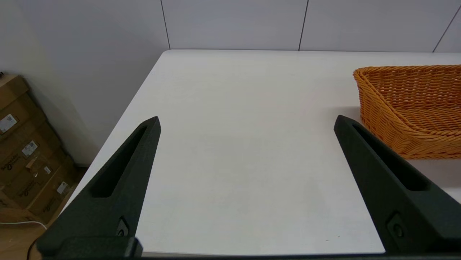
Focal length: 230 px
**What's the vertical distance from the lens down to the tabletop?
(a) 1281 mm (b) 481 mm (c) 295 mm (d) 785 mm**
c

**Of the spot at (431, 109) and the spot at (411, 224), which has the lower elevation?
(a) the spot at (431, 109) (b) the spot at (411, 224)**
a

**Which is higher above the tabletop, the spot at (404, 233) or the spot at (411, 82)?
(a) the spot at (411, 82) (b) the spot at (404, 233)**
b

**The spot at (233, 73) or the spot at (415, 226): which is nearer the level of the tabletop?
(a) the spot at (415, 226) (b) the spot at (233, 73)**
b

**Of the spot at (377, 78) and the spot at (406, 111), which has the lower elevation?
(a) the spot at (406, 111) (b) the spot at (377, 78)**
a

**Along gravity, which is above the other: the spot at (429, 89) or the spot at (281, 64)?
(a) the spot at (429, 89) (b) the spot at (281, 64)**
a

